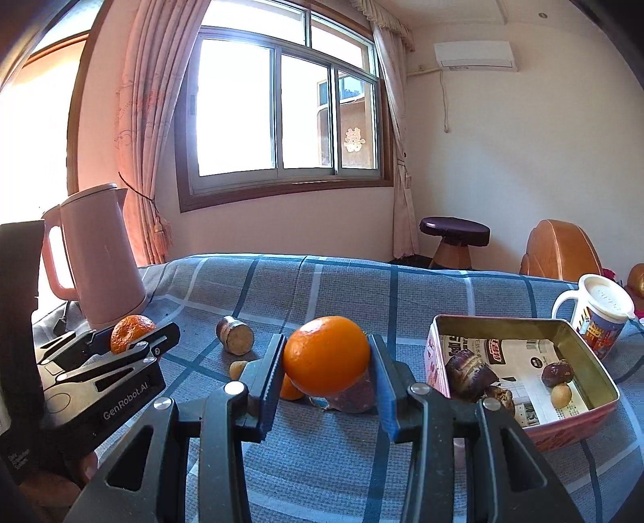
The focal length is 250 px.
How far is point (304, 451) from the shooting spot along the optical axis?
0.154m

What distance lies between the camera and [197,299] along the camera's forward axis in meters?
0.350

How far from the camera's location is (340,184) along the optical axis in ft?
5.519

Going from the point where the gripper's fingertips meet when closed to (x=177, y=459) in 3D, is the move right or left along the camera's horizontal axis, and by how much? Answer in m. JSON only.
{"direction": "left", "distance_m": 0.046}

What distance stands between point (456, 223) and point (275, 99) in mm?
1631

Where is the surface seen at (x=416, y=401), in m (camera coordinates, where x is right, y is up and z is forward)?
(0.030, -0.041, 0.069)

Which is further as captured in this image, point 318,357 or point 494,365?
point 494,365

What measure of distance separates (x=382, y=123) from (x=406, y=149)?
37.2 centimetres

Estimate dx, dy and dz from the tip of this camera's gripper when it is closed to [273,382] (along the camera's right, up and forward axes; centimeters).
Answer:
(-2.1, -0.4, -4.1)

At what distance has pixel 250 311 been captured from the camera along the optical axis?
1.075 ft

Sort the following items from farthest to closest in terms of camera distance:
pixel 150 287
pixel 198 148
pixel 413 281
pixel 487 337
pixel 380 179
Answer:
pixel 380 179 > pixel 198 148 > pixel 150 287 > pixel 413 281 > pixel 487 337

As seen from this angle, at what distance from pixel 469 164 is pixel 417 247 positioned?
1009 millimetres

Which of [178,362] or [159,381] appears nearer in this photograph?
[159,381]

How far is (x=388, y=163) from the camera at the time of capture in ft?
6.731

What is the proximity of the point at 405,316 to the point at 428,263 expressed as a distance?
2.204 metres

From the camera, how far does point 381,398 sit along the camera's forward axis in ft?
0.268

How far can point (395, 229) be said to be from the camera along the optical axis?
2.280 m

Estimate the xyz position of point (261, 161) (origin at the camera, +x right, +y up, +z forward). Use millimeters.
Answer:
(-370, 684, 1312)

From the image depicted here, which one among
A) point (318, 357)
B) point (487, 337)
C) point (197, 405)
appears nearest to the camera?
point (197, 405)

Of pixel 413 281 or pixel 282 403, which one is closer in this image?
pixel 282 403

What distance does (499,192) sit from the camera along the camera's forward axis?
1732 mm

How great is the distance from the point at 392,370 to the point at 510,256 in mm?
2463

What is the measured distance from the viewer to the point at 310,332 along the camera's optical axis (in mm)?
105

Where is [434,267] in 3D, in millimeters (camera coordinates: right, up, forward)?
(924, 82, 1930)

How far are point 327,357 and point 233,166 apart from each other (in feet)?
4.492

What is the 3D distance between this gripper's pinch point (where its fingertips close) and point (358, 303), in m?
0.190

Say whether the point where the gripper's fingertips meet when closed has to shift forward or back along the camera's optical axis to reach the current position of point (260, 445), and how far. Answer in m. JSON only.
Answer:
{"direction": "forward", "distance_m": 0.028}
